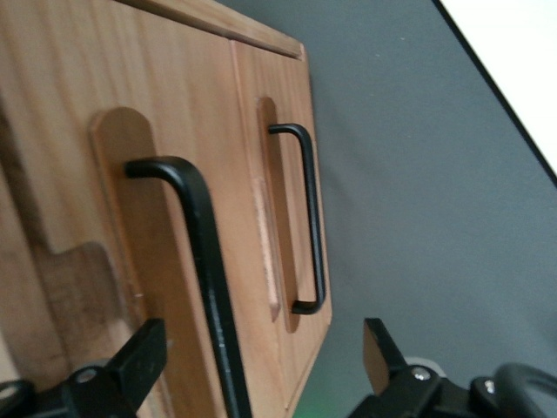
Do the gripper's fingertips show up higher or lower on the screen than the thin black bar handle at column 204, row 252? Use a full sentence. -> In the frame, the gripper's fingertips appear lower than the thin black bar handle at column 204, row 252.
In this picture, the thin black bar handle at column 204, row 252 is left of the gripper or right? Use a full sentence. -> The side of the gripper that the thin black bar handle at column 204, row 252 is on is the left.
